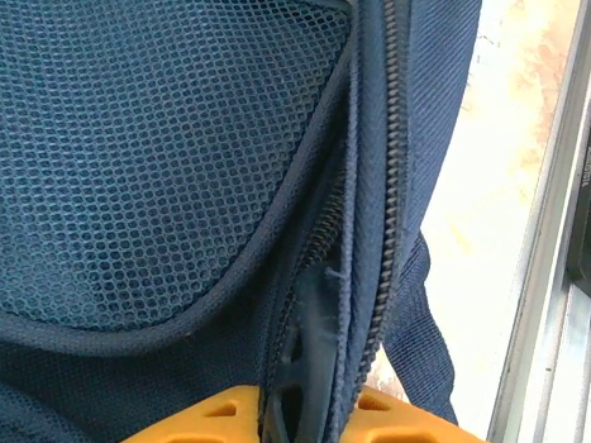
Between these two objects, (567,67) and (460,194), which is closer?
(460,194)

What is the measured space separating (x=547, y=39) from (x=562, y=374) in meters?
0.28

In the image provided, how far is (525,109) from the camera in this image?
0.37 m

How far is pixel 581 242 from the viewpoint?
0.33 m

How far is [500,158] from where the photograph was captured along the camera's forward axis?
13.20 inches

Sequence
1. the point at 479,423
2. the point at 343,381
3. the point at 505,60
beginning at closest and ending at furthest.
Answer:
the point at 343,381 → the point at 479,423 → the point at 505,60

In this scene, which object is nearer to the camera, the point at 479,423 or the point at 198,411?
the point at 198,411

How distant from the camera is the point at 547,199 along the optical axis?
34.5 cm

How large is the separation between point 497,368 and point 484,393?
0.02 metres

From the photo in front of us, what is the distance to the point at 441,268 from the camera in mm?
275

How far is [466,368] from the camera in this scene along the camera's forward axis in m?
0.26

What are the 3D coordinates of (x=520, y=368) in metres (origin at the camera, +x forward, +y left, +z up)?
(0.282, -0.129, -0.084)

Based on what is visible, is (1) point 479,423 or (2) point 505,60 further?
(2) point 505,60

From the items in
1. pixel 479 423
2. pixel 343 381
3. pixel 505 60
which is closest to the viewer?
pixel 343 381

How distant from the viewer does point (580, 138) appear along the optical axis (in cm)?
38.2

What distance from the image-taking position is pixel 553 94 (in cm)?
39.6

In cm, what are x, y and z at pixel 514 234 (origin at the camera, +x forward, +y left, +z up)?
(31.5, -13.9, -0.9)

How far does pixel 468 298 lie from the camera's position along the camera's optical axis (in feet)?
0.91

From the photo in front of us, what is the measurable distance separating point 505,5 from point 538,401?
12.17 inches

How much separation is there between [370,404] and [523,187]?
29.6 cm

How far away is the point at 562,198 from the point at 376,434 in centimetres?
33.3

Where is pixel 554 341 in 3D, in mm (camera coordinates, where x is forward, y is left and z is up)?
(301, -158, -73)

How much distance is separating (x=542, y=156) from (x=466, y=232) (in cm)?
11.4
